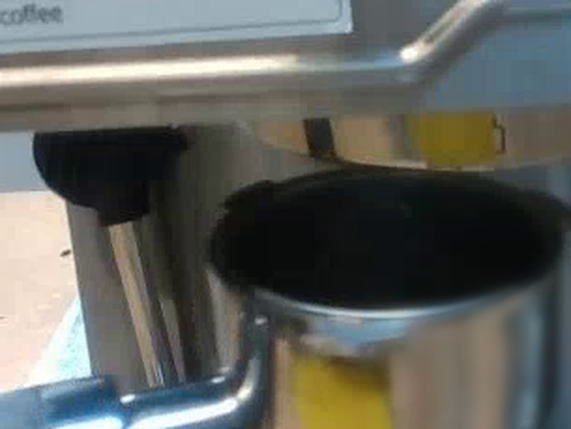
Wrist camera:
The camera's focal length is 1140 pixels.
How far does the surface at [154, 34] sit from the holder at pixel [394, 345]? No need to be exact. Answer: About 61 mm.
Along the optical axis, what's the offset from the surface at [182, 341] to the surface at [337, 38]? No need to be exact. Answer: About -151 mm.
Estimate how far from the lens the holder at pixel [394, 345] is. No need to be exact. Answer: About 174 mm.
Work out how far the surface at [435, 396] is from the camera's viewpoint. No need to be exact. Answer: About 179 mm.
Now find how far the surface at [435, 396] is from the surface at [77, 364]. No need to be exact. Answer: About 271 mm.
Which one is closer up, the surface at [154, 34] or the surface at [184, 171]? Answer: The surface at [154, 34].
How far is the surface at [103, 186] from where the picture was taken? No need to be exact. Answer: About 267 mm.
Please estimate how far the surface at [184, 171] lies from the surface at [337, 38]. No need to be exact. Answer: About 136 mm.
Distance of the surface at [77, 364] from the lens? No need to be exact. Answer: About 429 mm.
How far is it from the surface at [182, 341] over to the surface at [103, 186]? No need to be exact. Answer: About 49 mm.
